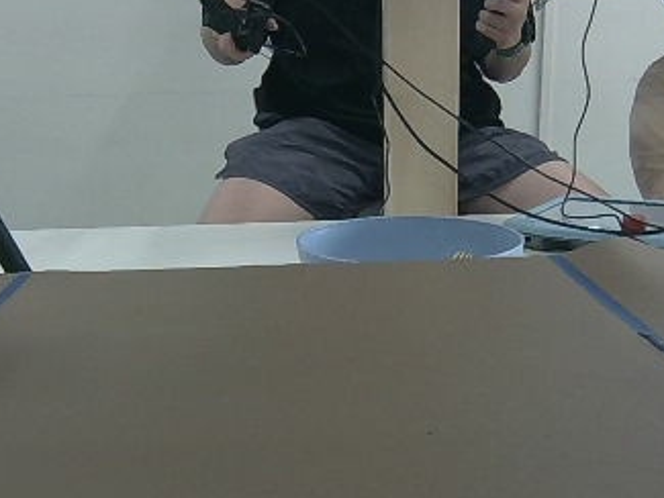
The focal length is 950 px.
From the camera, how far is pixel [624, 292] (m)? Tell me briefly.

About 0.628 m.

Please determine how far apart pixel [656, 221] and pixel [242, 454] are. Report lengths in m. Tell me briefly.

Just about 0.923 m.

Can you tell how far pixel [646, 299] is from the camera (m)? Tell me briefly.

0.612 m, roughly.

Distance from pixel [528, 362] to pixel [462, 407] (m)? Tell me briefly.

Somewhere around 0.073 m.

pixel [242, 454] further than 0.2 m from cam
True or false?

true

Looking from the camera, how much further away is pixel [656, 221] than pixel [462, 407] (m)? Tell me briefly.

0.754 m.

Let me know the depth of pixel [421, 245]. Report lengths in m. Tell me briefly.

Roughly 0.899 m from the viewpoint.

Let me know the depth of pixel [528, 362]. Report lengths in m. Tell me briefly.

Looks like 0.503 m.

